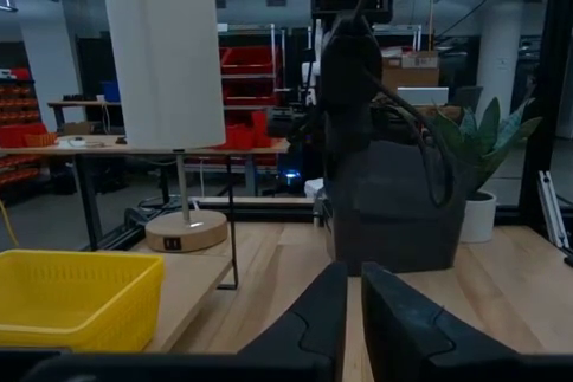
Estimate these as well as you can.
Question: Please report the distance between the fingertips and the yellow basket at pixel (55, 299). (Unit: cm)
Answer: It's 35.6cm.

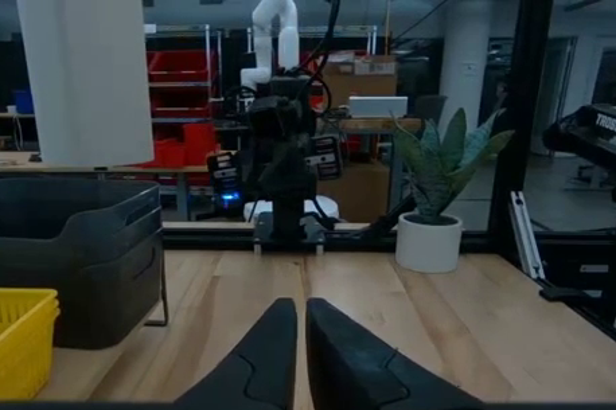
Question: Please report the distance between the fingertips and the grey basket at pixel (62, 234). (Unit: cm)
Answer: It's 31.1cm.

